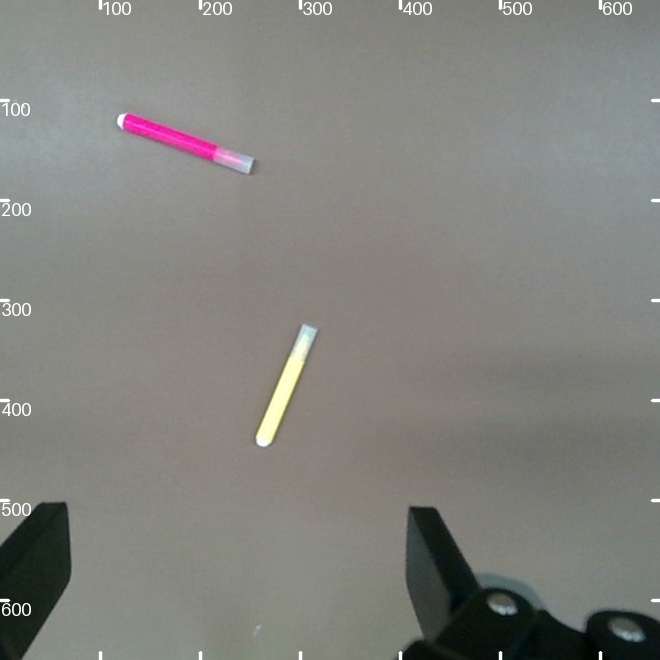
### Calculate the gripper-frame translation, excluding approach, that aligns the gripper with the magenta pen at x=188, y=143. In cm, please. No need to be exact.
7 cm left and 17 cm up

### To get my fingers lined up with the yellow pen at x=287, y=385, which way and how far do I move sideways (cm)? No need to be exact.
2 cm right

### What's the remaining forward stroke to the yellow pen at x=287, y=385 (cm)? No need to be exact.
41 cm

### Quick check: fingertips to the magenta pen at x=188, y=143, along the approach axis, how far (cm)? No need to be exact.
40 cm

